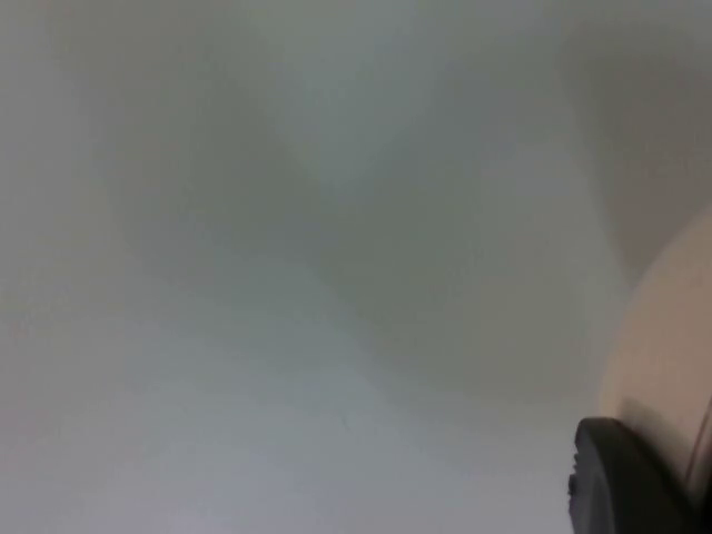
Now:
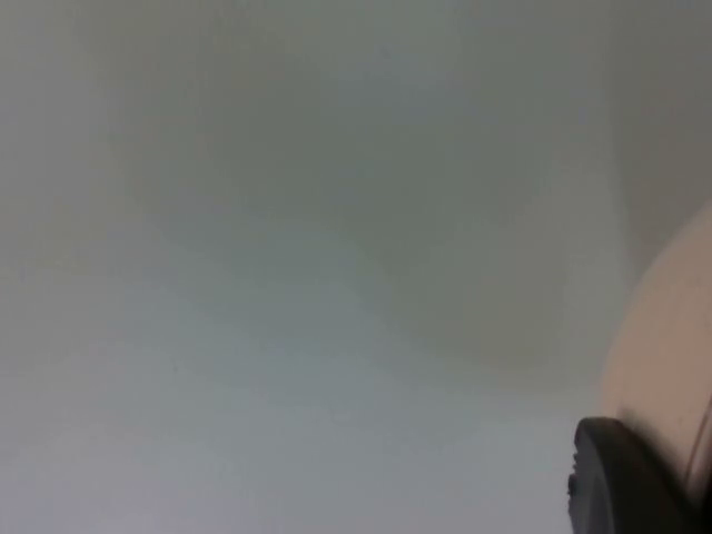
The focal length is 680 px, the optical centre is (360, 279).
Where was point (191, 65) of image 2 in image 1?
[140, 114]
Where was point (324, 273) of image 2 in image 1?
[311, 288]
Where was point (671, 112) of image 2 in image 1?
[623, 57]
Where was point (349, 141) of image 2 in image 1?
[308, 156]
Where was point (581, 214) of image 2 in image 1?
[553, 178]
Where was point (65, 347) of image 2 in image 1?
[80, 409]
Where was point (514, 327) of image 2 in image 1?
[509, 304]
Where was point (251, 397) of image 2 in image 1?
[267, 423]
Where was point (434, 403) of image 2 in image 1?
[446, 394]
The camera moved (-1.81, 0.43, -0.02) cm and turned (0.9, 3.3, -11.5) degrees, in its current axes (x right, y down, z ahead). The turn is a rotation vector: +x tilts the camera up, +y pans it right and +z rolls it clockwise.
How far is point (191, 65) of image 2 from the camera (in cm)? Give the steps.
In image 1: (140, 114)
Lens distortion: small
Without the rotation = (140, 114) rotated by (-0.9, -3.3, 11.5) degrees = (134, 77)
Parallax in x = 134 - 191 = -57 px
Pixels from centre = 134 - 360 = -226 px
Depth = (focal length * move right - pixels from centre * move ahead) / parallax = (680 * (-1.81) - (-226) * (-0.02)) / (-57) = (-1230.8 - 4.52) / (-57) = -1235.32 / (-57) = 21.7 cm
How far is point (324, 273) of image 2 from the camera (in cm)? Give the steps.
In image 1: (311, 288)
Lens distortion: small
Without the rotation = (311, 288) rotated by (-0.9, -3.3, 11.5) degrees = (270, 285)
Parallax in x = 270 - 324 = -54 px
Pixels from centre = 270 - 360 = -90 px
Depth = (focal length * move right - pixels from centre * move ahead) / parallax = (680 * (-1.81) - (-90) * (-0.02)) / (-54) = (-1230.8 - 1.8) / (-54) = -1232.6 / (-54) = 22.8 cm
